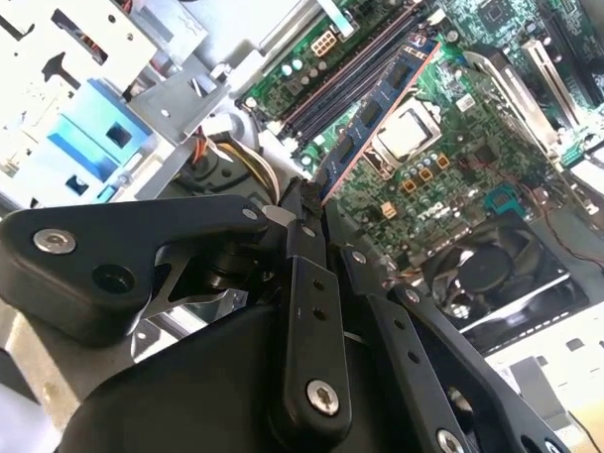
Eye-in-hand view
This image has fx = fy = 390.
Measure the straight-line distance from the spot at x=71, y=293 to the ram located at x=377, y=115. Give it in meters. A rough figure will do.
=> 0.12 m
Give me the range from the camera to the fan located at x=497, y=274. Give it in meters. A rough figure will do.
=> 0.30 m
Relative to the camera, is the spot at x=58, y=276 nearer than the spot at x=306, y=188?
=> yes
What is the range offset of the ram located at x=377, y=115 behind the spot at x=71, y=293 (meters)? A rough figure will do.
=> 0.08 m
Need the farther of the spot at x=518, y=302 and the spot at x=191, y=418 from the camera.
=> the spot at x=518, y=302
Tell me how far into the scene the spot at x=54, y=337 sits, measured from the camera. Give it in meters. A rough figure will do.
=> 0.07 m
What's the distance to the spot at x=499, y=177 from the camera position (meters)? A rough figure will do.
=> 0.37 m
